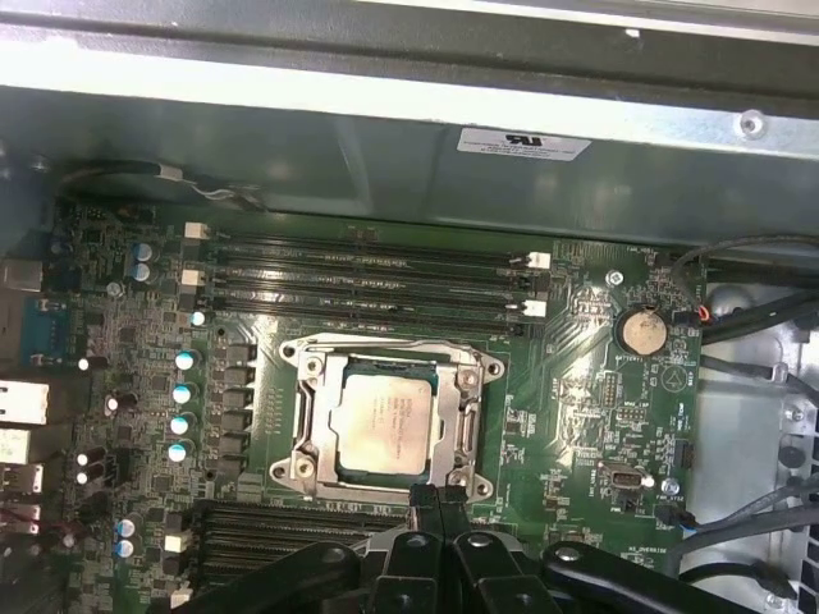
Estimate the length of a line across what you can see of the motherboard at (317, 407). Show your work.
Real span ~ 28.3 cm
Endpoints: (83, 407), (694, 407)
Span in pixels = 694 - 83 = 611 px
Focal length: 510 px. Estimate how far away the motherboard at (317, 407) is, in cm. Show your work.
Depth = focal length * real span / span in pixels = 510 * 28.3 / 611 = 23.6 cm
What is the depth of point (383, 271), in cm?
23.1
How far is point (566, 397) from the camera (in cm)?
23.5
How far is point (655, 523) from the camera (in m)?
0.236
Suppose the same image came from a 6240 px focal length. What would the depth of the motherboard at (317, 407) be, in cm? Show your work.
Depth = focal length * real span / span in pixels = 6240 * 28.3 / 611 = 289.0 cm
